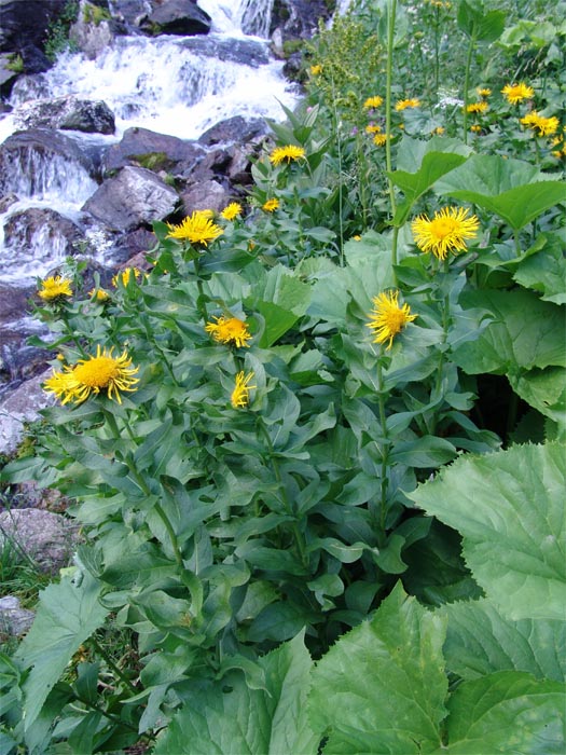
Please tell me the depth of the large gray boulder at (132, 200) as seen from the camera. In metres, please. 4.45
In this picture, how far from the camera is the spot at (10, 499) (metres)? 2.52
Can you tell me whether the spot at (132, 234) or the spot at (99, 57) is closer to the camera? spot at (132, 234)
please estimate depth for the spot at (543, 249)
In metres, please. 1.85
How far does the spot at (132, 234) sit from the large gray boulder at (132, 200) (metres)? 0.24
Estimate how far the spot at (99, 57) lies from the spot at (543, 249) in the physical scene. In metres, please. 5.69
